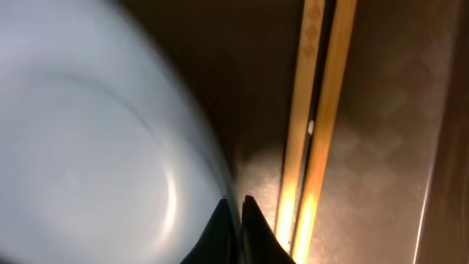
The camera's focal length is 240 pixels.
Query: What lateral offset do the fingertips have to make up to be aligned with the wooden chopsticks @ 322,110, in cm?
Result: right: 4
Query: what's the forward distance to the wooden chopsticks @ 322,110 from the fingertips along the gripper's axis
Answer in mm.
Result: 26
